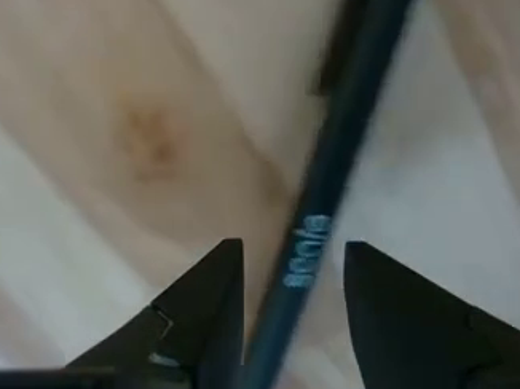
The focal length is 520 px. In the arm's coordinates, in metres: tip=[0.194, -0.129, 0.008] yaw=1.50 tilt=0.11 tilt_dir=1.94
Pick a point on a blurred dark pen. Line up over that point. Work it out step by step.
Blurred dark pen: pixel (332, 192)
Where the gripper would land: (290, 248)
Error right in the image ≈ 0.009 m
Error up in the image ≈ 0.014 m
Image right, in the arm's axes = (cos(yaw), sin(yaw)) = (cos(1.50), sin(1.50)) = (0.071, 0.997)
Image up, in the arm's axes = (-sin(yaw), cos(yaw)) = (-0.997, 0.071)
Move = error right · image right + error up · image up = 0.009 · (0.071, 0.997) + 0.014 · (-0.997, 0.071) = (-0.013, 0.010) m
Goal = tip + move = (0.194, -0.129) + (-0.013, 0.010) = (0.181, -0.119) m
Distance to move = √((-0.013)² + 0.010²) = 0.016 m
Lined up before moving (within 0.02 m)? 0.016 < 0.02, so yes
